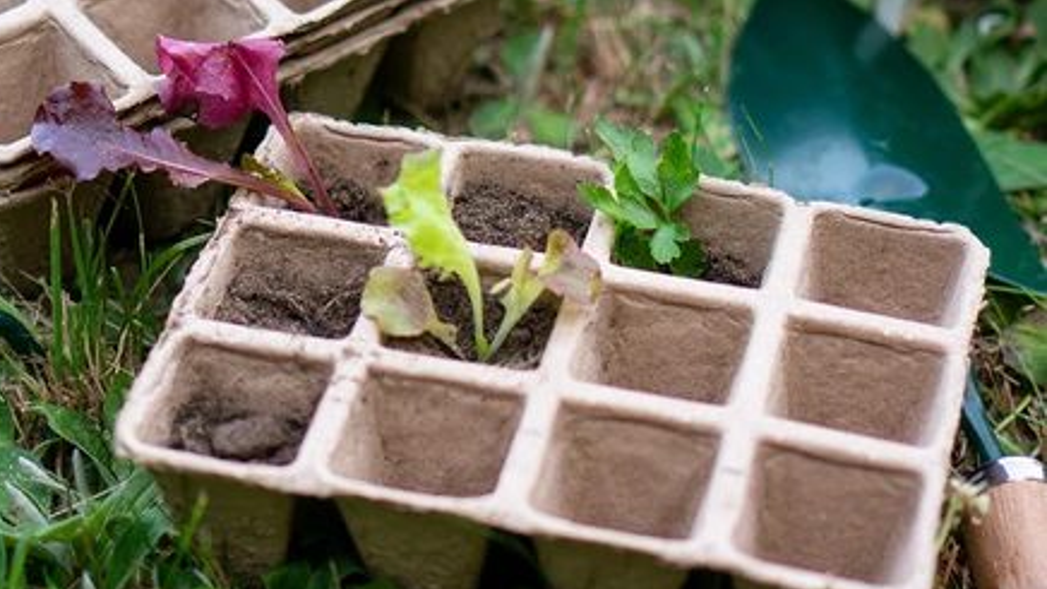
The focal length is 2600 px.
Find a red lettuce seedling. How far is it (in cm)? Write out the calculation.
Pixel: (126, 147)
Opposite edges: (34, 116), (308, 200)
Apparent size = √((308 - 34)² + (200 - 116)²) = 287 px
Real size ≈ 6.8 cm
Depth = focal length · real size / apparent size = 2600 · 6.8 / 287 = 61.6 cm
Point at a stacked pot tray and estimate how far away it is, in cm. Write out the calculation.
Pixel: (594, 412)
Opposite edges: (147, 369), (947, 441)
Apparent size = √((947 - 147)² + (441 - 369)²) = 803 px
Real size ≈ 17.8 cm
Depth = focal length · real size / apparent size = 2600 · 17.8 / 803 = 57.6 cm
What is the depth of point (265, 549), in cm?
58.3
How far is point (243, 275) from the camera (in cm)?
60.9
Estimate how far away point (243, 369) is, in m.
0.584
